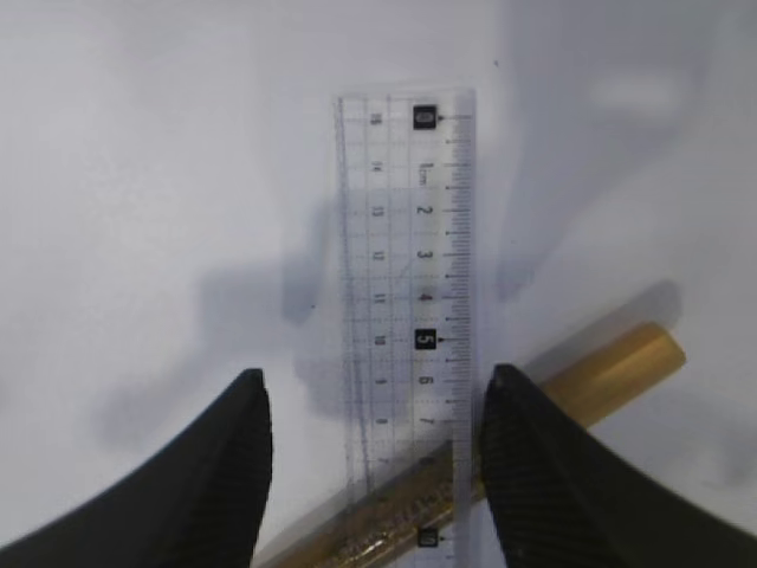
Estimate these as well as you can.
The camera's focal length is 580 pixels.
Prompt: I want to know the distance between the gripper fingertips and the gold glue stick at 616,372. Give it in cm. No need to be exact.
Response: 6 centimetres in a straight line.

